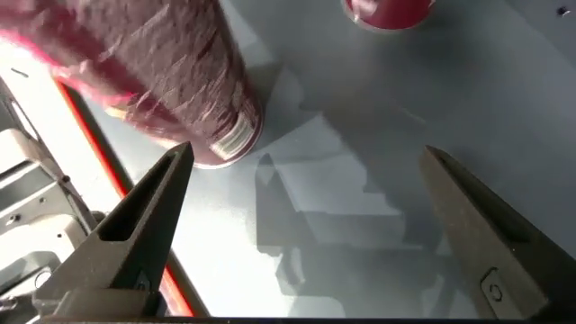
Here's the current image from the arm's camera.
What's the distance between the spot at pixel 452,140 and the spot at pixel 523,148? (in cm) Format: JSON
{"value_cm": 4.5}

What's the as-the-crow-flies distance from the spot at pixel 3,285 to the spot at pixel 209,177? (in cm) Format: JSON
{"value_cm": 34.1}

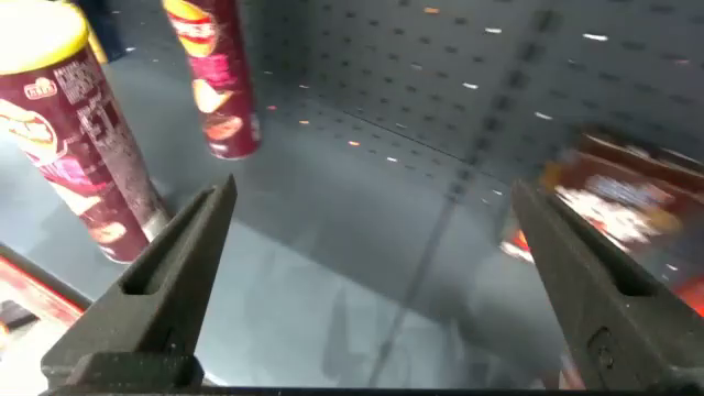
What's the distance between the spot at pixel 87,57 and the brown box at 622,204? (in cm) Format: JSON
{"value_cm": 39.8}

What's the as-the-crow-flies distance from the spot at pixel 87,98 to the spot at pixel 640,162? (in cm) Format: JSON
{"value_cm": 39.1}

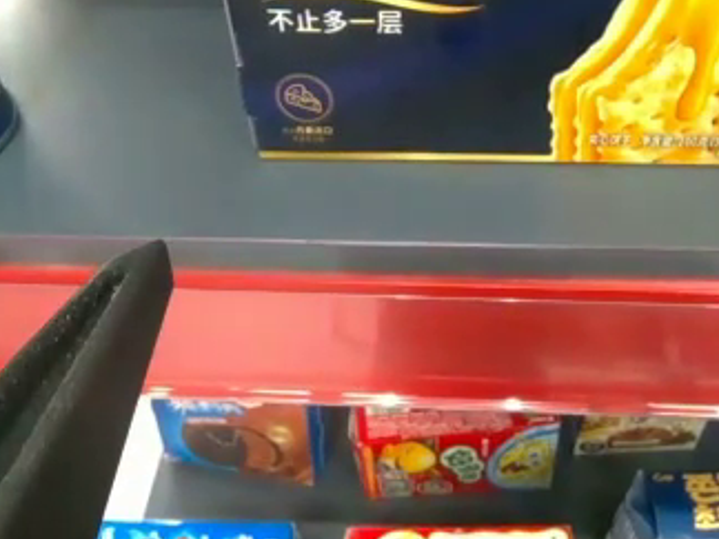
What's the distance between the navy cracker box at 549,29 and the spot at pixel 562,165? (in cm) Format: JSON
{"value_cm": 4.3}

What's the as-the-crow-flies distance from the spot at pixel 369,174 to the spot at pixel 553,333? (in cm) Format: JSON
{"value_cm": 6.9}

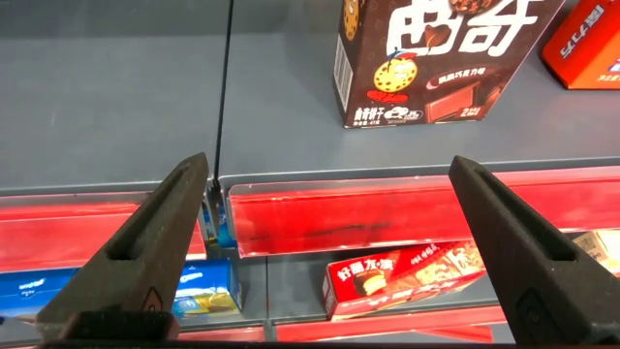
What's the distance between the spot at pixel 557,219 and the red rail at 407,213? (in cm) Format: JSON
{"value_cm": 9.4}

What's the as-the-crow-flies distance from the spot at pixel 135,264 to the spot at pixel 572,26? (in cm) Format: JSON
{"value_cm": 27.8}

